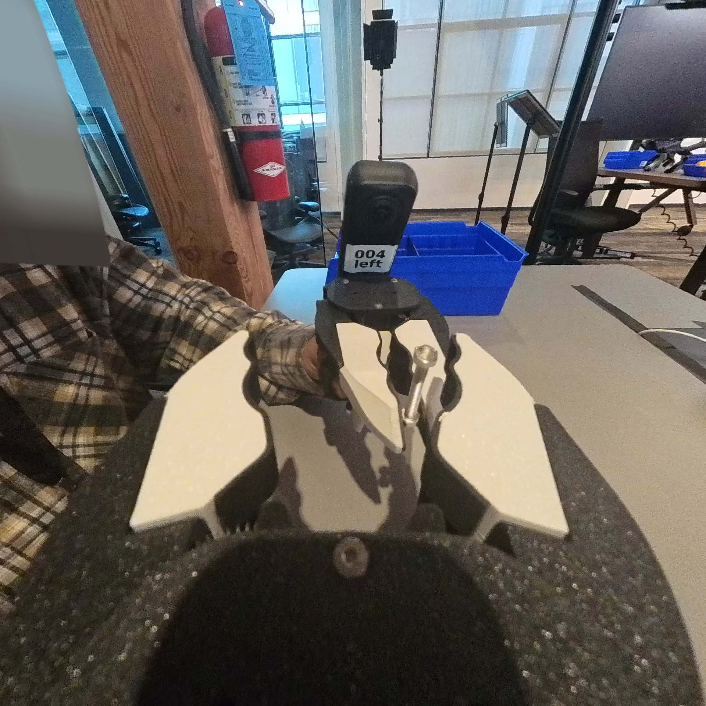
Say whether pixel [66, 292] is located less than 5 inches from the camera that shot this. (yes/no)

no

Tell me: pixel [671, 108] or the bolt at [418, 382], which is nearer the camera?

bolt at [418, 382]

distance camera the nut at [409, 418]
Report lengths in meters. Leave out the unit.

0.15

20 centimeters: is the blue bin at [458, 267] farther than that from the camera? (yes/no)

yes

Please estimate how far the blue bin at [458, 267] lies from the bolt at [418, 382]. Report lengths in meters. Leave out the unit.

0.34

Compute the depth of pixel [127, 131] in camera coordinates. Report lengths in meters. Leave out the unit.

0.57

